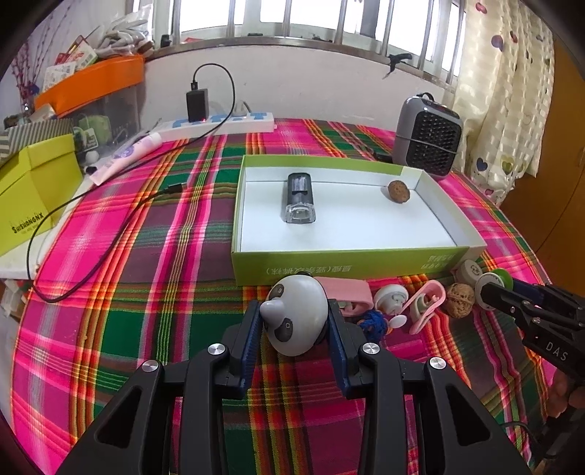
**Find the distance between the green box near (347,263) and the camera. Round it.**
approx. 15 cm

**Find the distance between the walnut near (399,190) and the camera. Round it.**
approx. 24 cm

**Find the distance between pixel (134,324) and the camera. Round it.**
approx. 13 cm

**Find the distance between the black torch near (299,197) and the camera. Round it.**
approx. 20 cm

**Find the distance between the pink case near (347,293) and the camera. Round it.**
approx. 14 cm

**Find the distance between pixel (440,217) and the camera. Round it.**
approx. 23 cm

